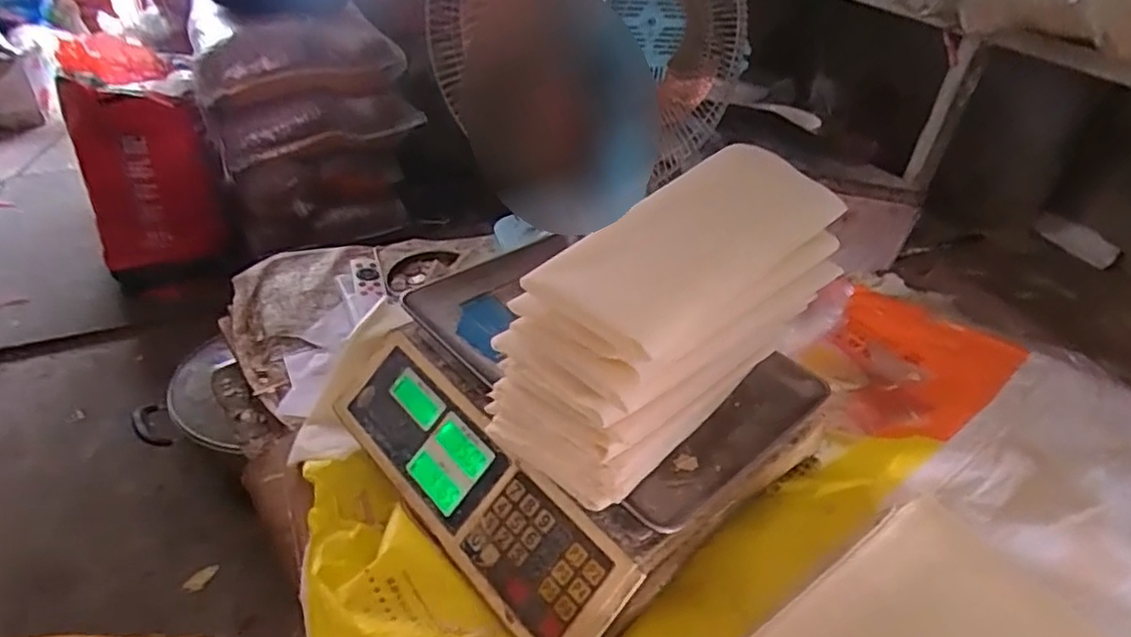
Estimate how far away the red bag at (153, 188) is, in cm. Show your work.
Endpoints: (64, 76), (120, 274)
Actual span ≈ 46.0 cm
Span in the image = √((120 − 64)² + (274 − 76)²) = 206 px
Focal length ≈ 650 px
Depth = focal length × actual span / span in the image = 650 × 46.0 / 206 = 145.1 cm
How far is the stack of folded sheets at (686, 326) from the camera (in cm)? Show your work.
Endpoints: (794, 167), (509, 453)
Actual span ≈ 30.5 cm
Span in the image = √((794 − 509)² + (453 − 167)²) = 404 px
Depth = focal length × actual span / span in the image = 650 × 30.5 / 404 = 49.1 cm
